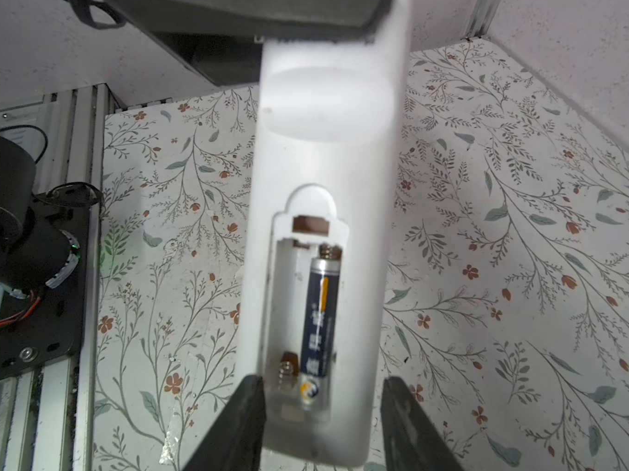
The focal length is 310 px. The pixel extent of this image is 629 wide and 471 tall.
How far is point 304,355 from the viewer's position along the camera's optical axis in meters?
0.098

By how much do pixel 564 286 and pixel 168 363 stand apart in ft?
1.338

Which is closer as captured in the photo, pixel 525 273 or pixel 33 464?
pixel 33 464

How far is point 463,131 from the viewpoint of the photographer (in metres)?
0.451

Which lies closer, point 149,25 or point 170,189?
point 149,25

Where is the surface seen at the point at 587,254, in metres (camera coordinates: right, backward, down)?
(0.313, -0.347, 0.020)

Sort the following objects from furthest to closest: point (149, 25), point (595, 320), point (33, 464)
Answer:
point (595, 320) → point (33, 464) → point (149, 25)

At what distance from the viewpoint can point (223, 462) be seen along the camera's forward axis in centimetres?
6.5

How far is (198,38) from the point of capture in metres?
0.125

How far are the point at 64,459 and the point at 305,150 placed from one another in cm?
32.0

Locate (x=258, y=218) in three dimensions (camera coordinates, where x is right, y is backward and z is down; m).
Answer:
(-0.018, -0.101, -0.005)

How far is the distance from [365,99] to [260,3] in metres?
0.040

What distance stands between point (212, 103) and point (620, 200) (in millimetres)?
583

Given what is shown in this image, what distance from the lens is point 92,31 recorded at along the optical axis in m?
0.450

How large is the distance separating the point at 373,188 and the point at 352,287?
1.12 inches

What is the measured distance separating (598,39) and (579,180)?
24.4 cm

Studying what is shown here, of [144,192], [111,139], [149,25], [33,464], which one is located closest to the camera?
[149,25]

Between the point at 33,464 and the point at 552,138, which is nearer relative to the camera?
the point at 33,464

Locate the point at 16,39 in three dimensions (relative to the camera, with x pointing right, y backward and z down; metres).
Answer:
(-0.414, -0.428, -0.256)

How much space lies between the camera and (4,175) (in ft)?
0.792

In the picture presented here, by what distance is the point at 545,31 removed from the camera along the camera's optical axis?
0.527 meters

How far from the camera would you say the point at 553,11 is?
50.5cm

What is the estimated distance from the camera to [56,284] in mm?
317
